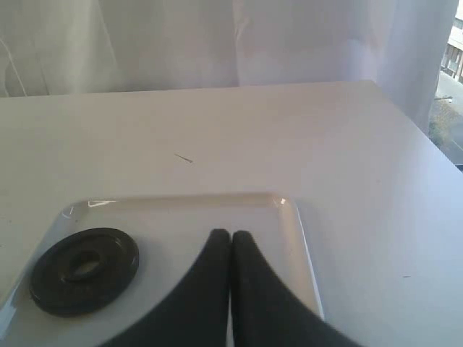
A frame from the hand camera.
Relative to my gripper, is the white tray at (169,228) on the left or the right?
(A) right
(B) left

B

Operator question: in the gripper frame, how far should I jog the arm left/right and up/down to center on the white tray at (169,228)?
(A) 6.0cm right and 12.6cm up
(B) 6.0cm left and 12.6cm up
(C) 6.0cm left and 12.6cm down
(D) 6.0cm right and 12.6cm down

C

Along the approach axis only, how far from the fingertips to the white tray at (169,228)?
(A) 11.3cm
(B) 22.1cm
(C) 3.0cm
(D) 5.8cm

B

